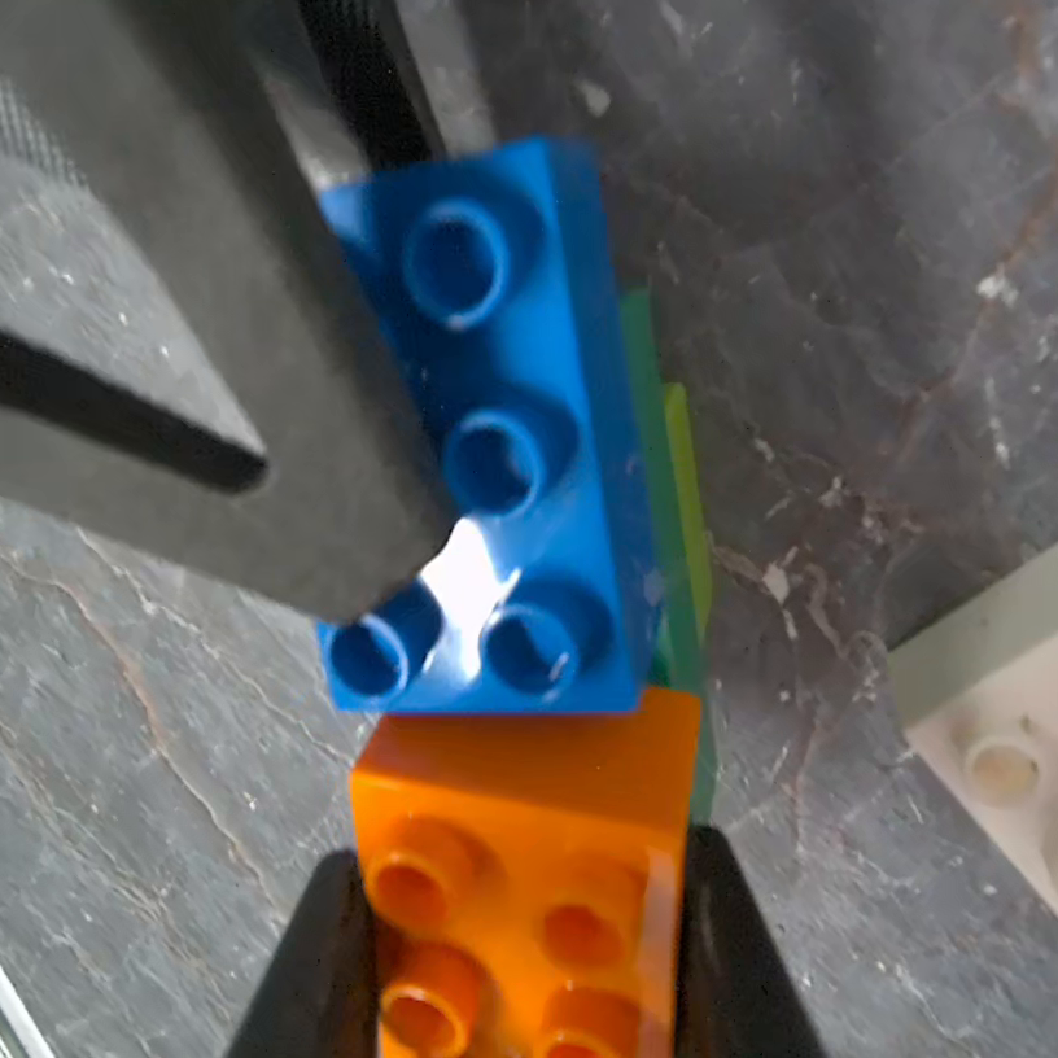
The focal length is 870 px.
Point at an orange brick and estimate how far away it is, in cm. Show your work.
Location: (519, 821)
Edges: (386, 932), (675, 953)
Apparent size = √((675 - 386)² + (953 - 932)²) = 290 px
Physical size ≈ 2.8 cm
Depth = focal length · physical size / apparent size = 870 · 2.8 / 290 = 8.4 cm
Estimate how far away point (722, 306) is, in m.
0.12
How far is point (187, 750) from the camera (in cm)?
17.5
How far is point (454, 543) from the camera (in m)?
0.08
